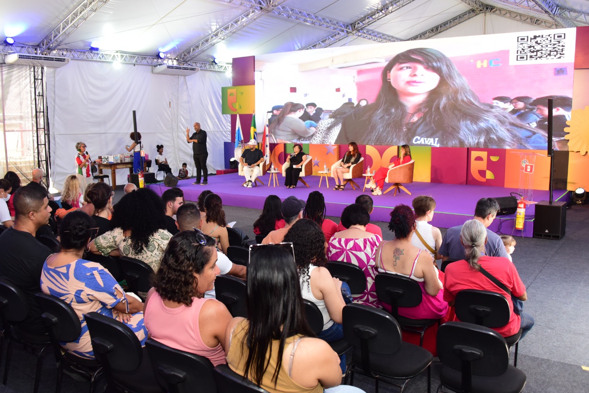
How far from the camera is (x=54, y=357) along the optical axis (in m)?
3.52

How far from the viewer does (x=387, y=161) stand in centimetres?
1191

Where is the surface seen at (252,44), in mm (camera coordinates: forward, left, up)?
(14260, 1204, 4397)

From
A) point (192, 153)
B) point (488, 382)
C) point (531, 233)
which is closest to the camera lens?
point (488, 382)

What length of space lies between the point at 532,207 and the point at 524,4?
7823 mm

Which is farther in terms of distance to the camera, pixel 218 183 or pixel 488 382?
pixel 218 183

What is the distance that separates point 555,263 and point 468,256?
11.0ft

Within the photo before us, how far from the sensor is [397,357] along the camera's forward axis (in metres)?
2.69

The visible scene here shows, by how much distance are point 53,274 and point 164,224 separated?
3.67 ft

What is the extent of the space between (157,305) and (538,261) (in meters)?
5.04

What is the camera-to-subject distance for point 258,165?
11.3 metres

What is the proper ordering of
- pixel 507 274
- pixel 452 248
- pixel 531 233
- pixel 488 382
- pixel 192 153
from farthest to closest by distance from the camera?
pixel 192 153
pixel 531 233
pixel 452 248
pixel 507 274
pixel 488 382

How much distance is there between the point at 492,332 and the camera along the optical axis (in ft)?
7.53

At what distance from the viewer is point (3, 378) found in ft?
10.3

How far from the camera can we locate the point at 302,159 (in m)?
10.6

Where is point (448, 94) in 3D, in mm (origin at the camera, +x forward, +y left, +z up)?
(9915, -3059, 2026)

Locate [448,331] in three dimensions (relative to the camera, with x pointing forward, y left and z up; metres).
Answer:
(2.41, -0.74, -0.65)

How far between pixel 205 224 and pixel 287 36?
1114cm

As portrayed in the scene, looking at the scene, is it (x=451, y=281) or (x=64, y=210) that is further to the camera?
(x=64, y=210)

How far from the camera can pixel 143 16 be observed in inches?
438

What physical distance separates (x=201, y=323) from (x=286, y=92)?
426 inches

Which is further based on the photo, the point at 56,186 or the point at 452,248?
the point at 56,186

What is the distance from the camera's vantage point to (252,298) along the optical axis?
5.91 feet
